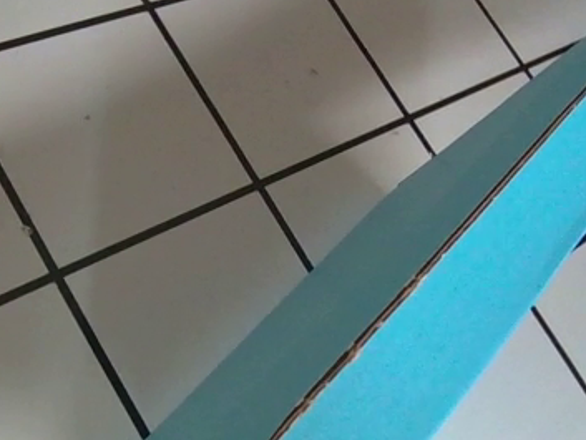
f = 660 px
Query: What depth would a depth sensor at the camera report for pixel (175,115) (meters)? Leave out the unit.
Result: 0.294
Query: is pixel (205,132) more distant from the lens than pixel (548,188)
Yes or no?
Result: Yes
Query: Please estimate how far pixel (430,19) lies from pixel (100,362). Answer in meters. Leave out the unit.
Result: 0.272
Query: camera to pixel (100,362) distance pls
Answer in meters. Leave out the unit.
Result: 0.235
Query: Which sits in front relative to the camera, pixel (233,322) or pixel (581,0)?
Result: pixel (233,322)
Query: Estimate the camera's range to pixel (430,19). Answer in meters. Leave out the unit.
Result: 0.393
